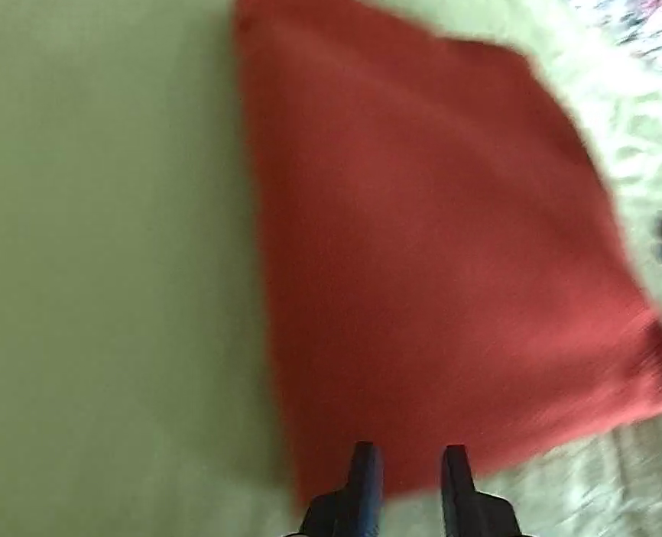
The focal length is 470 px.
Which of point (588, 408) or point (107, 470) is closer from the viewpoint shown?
point (107, 470)

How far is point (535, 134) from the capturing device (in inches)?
10.54

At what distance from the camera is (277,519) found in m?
0.170

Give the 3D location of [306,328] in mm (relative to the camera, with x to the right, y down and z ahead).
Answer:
(-9, 21, 170)

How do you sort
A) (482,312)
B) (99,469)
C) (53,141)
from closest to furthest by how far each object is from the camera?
(99,469) < (482,312) < (53,141)

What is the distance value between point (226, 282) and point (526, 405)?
14.6 cm

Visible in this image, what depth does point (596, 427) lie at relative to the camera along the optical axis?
0.205 metres

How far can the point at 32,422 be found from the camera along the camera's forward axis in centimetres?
16.2

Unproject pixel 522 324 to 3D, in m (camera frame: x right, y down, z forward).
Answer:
(0.084, 0.024, 0.196)

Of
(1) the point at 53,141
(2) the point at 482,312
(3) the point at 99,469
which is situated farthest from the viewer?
(1) the point at 53,141

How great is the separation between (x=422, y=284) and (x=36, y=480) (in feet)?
0.586

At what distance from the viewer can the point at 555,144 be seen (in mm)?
267

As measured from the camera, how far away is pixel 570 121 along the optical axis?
27.8 centimetres

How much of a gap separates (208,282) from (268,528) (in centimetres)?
11.0

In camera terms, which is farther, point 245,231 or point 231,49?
point 231,49

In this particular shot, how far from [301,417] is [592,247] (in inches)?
7.06

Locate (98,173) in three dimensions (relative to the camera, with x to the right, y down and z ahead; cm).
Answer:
(-12.1, -5.2, 22.2)

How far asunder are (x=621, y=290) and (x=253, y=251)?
19.5cm

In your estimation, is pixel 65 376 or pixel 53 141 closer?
pixel 65 376

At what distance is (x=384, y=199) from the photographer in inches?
7.90

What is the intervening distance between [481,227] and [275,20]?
0.552 ft

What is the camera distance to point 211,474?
0.173 meters

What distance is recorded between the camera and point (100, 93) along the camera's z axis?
0.243 meters
